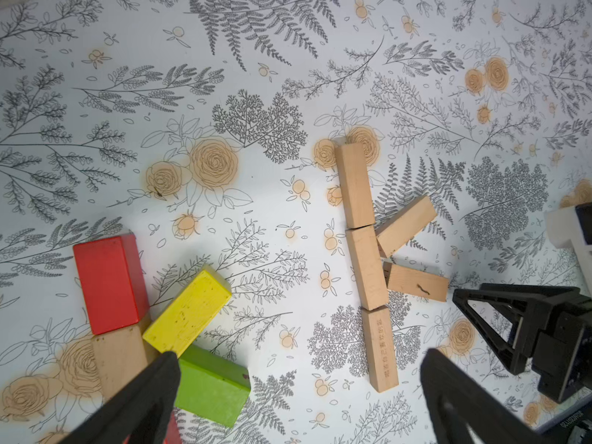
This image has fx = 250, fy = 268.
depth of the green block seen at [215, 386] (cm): 18.5
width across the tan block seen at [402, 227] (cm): 2.8
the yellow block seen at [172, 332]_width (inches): 1.1
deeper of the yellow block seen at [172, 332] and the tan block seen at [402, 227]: tan block
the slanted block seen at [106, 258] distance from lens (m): 0.167
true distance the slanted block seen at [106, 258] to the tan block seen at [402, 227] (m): 0.251
